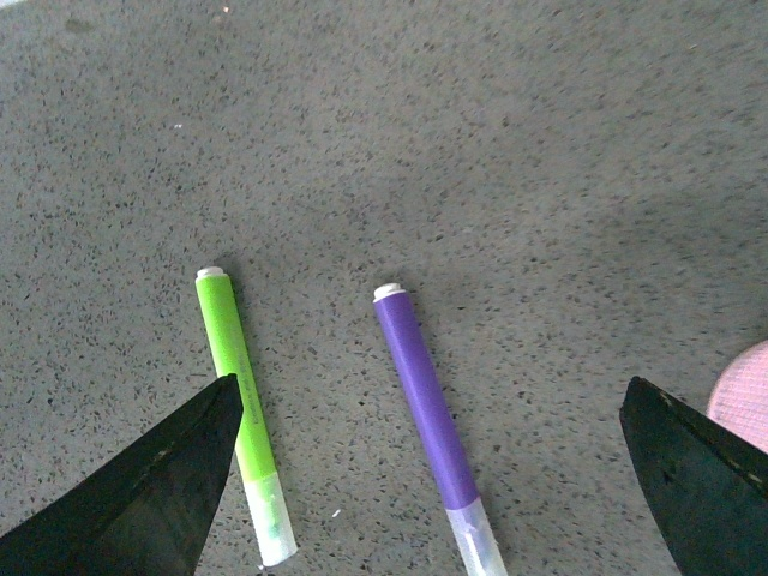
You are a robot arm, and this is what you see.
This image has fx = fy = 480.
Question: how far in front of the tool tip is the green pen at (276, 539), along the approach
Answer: 0.046 m

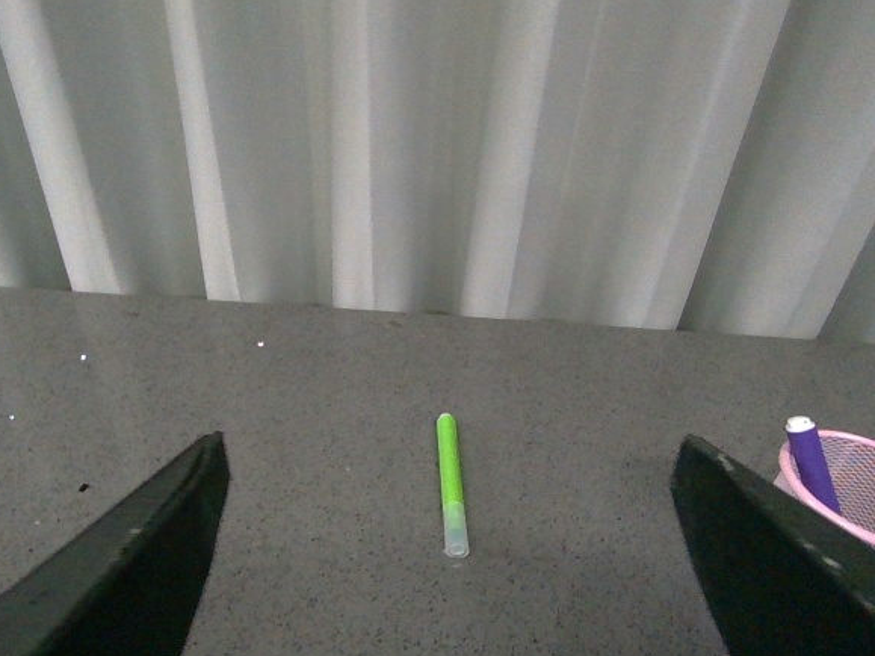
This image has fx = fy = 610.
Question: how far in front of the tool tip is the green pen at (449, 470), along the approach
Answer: 0.265 m

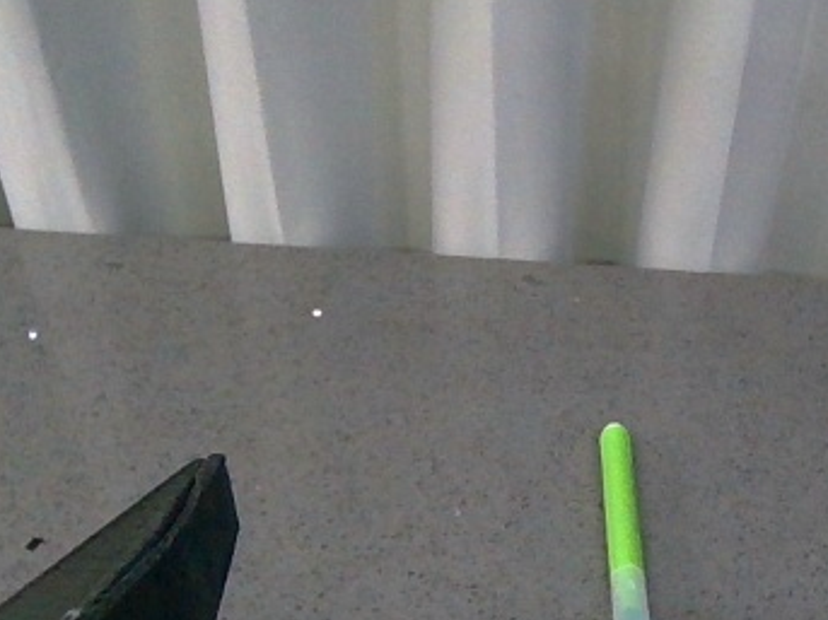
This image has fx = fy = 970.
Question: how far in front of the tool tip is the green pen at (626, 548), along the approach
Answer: 0.246 m

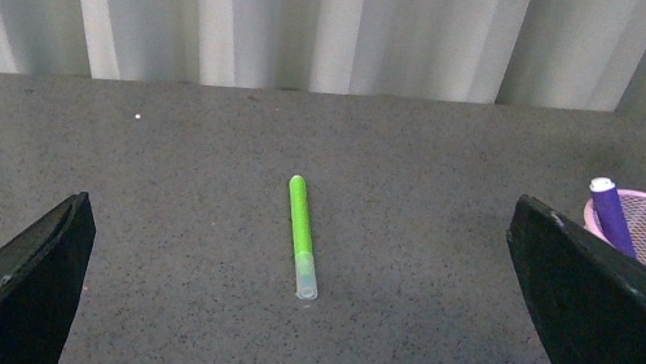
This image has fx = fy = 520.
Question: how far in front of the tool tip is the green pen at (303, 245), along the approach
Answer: 0.243 m

